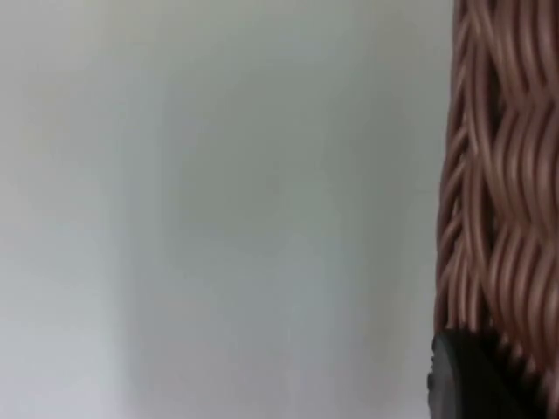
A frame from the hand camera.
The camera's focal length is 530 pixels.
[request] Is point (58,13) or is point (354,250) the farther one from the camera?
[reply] point (354,250)
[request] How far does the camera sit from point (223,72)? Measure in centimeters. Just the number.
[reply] 17.6
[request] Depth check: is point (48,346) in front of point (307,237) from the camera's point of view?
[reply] yes
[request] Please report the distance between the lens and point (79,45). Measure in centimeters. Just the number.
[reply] 15.6
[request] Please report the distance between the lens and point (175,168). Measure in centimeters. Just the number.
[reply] 17.4
